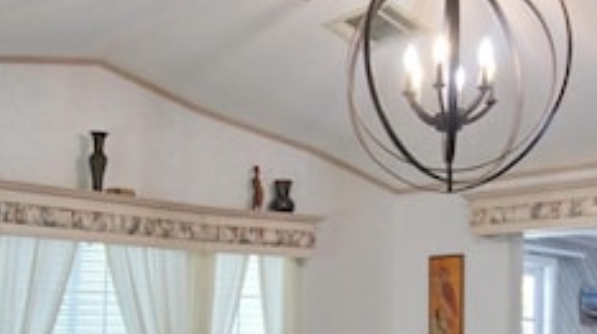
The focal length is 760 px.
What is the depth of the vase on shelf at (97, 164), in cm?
378.1
